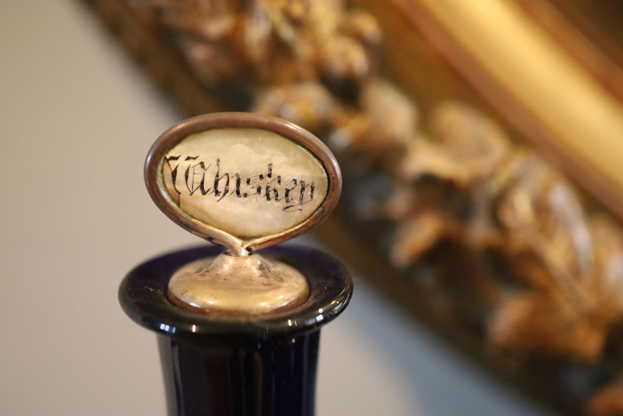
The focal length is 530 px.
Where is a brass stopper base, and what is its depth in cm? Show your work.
Pixel: (238, 285)
Endpoints: (169, 285), (308, 287)
Apparent span = √((308 - 169)² + (287 - 285)²) = 139 px
True span ≈ 2.3 cm
Distance from the camera = focal length × true span / apparent span = 530 × 2.3 / 139 = 8.8 cm
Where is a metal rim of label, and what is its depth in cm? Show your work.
Pixel: (237, 123)
Endpoints: (144, 170), (340, 181)
Apparent span = √((340 - 144)² + (181 - 170)²) = 196 px
True span ≈ 3.3 cm
Distance from the camera = focal length × true span / apparent span = 530 × 3.3 / 196 = 8.9 cm
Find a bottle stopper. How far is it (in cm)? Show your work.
Pixel: (242, 206)
Endpoints: (242, 114), (242, 316)
Apparent span = 316 - 114 = 202 px
True span ≈ 3.4 cm
Distance from the camera = focal length × true span / apparent span = 530 × 3.4 / 202 = 8.9 cm
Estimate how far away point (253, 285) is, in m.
0.09
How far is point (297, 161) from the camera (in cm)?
8.9
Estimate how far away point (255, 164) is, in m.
0.09
